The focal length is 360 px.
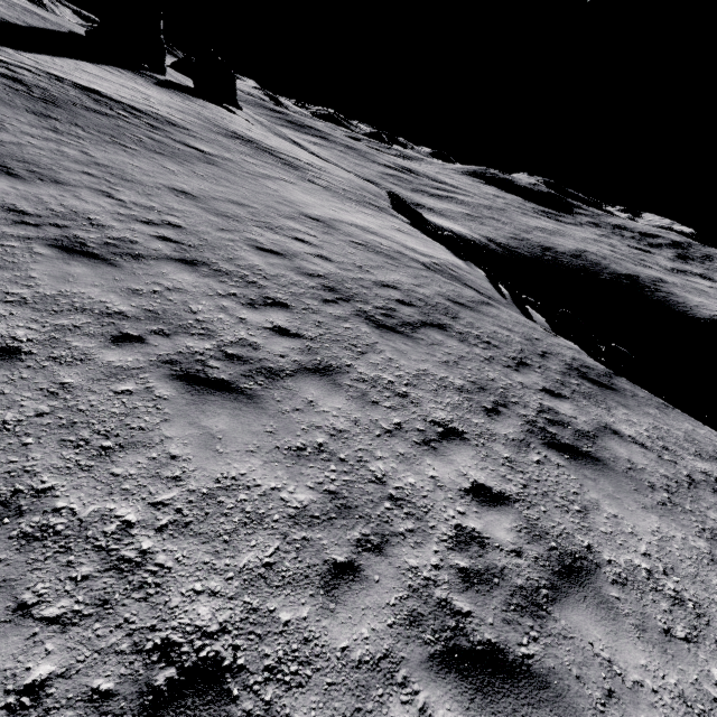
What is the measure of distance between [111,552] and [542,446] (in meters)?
5.90

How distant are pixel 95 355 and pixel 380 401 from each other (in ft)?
12.7

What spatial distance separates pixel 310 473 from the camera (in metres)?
4.05

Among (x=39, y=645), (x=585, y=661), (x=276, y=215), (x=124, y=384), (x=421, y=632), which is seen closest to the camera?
(x=39, y=645)

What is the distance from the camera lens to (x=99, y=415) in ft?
12.5

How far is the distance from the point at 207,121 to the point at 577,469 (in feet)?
100

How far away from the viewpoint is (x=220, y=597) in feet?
9.23

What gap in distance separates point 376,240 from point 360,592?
1319cm

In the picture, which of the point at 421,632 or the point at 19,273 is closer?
the point at 421,632

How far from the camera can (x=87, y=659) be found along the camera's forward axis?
2.32 meters

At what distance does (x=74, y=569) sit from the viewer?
2.68 metres

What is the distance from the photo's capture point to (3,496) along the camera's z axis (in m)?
2.92

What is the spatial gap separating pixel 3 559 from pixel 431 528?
3.67 metres

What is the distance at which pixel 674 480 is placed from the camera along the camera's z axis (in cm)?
638

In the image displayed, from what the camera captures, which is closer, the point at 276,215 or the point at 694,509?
the point at 694,509

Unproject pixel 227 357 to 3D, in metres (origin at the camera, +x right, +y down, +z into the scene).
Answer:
(-1.93, -0.01, 5.29)

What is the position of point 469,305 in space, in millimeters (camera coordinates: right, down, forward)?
(3466, -1655, 11148)

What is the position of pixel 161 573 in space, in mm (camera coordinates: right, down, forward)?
(-1552, 1694, 2830)

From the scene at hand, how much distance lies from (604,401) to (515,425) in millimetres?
3682

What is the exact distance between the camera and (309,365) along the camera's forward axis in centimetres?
577

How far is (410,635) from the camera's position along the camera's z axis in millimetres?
3012

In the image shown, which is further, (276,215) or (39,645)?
(276,215)

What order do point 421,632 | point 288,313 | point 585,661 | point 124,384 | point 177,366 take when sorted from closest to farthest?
point 421,632
point 585,661
point 124,384
point 177,366
point 288,313
